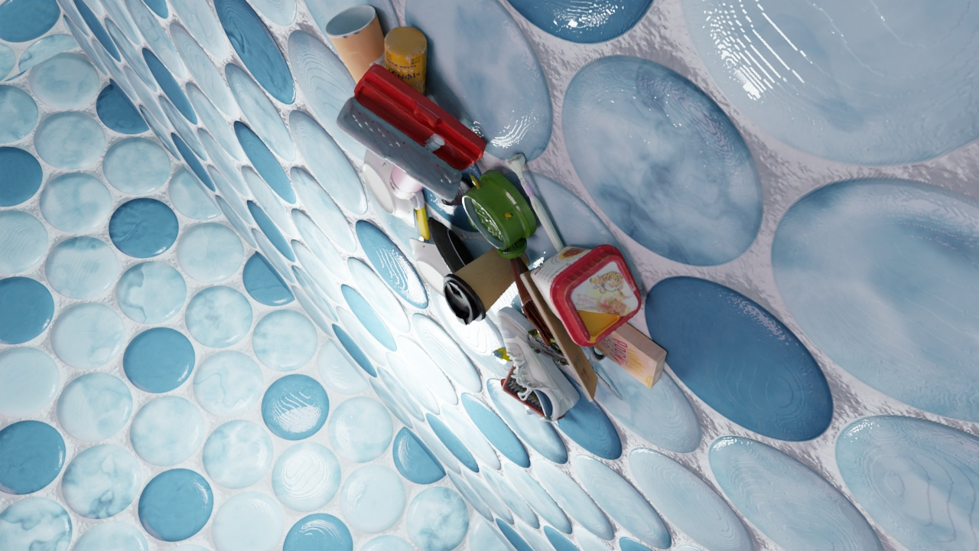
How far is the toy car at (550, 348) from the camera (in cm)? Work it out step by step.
Opposite edges: (527, 335), (567, 363)
True size across the line of sight ≈ 8.7 cm
Size in pixels = √((567 - 527)² + (363 - 335)²) = 49 px
Focal length ≈ 700 px
Distance from the camera = focal length · true size / size in pixels = 700 · 8.7 / 49 = 124.3 cm
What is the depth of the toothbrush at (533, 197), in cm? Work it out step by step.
Opposite edges: (513, 155), (561, 251)
True size across the line of sight ≈ 15.3 cm
Size in pixels = √((561 - 513)² + (251 - 155)²) = 107 px
Distance from the camera = focal length · true size / size in pixels = 700 · 15.3 / 107 = 100.1 cm
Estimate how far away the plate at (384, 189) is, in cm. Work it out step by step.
Opposite edges: (366, 151), (411, 226)
True size across the line of sight ≈ 16.7 cm
Size in pixels = √((411 - 366)² + (226 - 151)²) = 87 px
Distance from the camera = focal length · true size / size in pixels = 700 · 16.7 / 87 = 134.4 cm
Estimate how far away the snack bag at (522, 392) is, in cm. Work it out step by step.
Opposite edges: (495, 355), (553, 420)
True size across the line of sight ≈ 18.5 cm
Size in pixels = √((553 - 495)² + (420 - 355)²) = 87 px
Distance from the camera = focal length · true size / size in pixels = 700 · 18.5 / 87 = 148.9 cm
